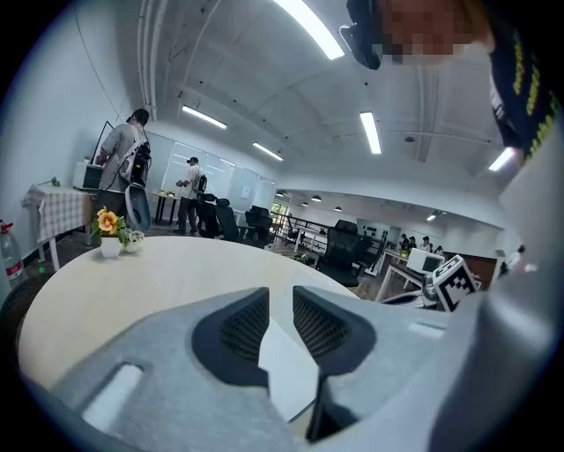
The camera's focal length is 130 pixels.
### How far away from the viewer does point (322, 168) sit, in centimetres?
Measured from the camera, point (322, 168) is 449 cm away.

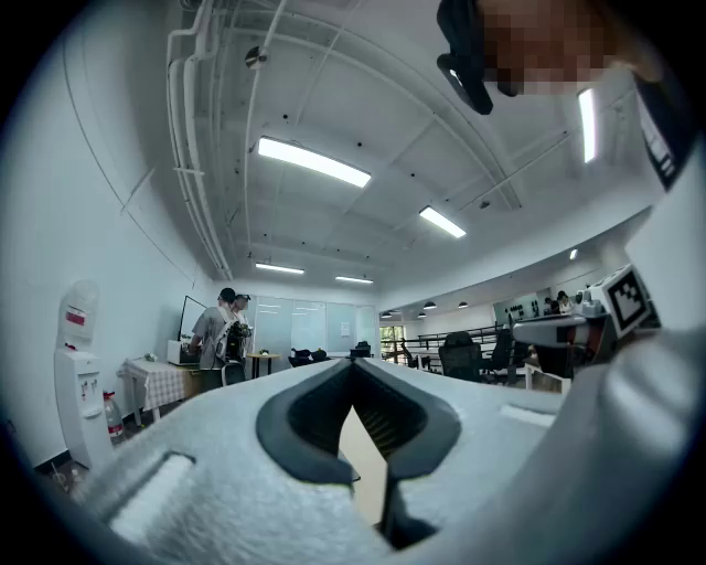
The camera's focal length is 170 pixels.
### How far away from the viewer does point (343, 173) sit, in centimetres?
Measured from the camera, point (343, 173) is 157 cm away.

